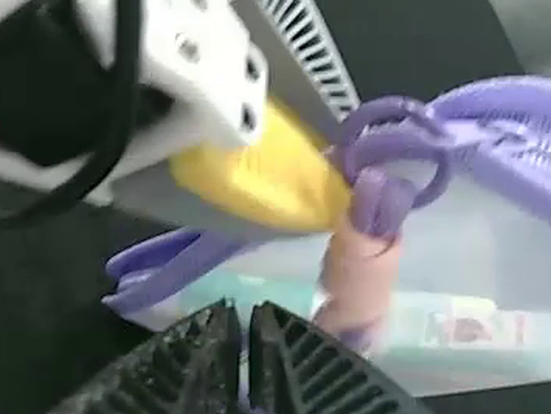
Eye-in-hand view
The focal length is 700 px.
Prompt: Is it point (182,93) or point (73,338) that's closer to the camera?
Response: point (182,93)

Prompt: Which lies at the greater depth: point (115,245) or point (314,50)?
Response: point (115,245)

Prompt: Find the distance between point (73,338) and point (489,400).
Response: 8.9 inches

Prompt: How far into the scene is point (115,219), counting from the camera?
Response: 12.2 inches

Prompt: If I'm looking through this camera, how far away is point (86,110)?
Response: 4.6 inches

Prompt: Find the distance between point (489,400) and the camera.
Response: 15.1 inches

